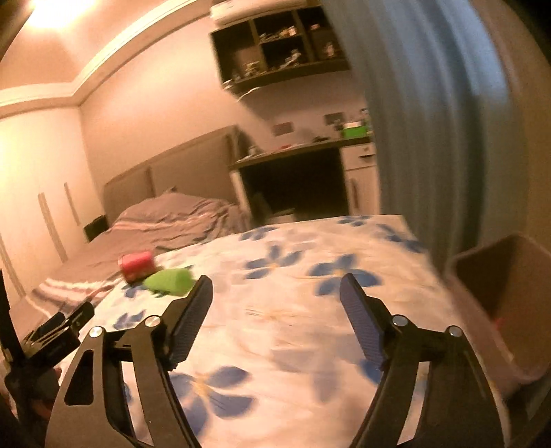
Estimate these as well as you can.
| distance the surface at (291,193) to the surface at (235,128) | 0.73 m |
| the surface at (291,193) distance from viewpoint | 1.64 m |
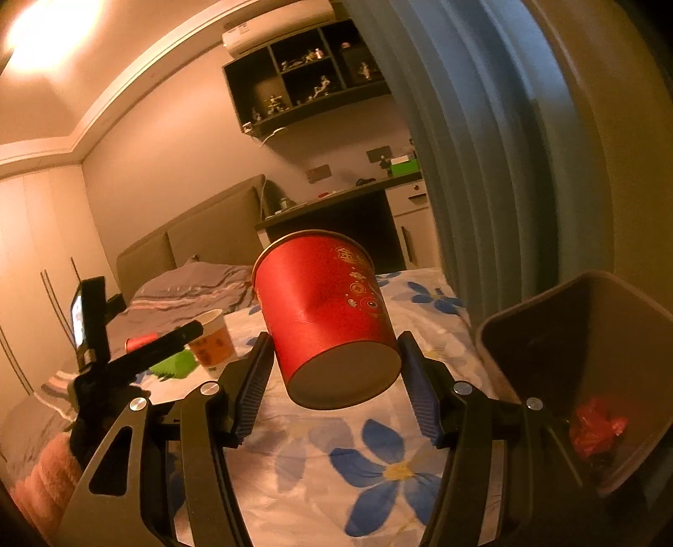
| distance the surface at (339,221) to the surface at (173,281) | 1.21 m |
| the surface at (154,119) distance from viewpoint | 1.62 m |
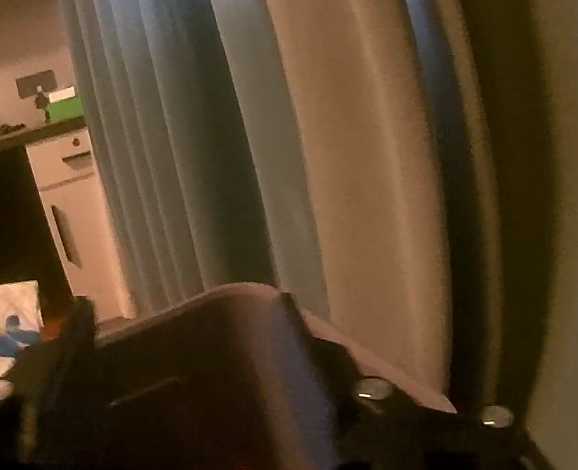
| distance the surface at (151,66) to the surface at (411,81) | 0.50 m |
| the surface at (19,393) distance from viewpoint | 0.07 m |
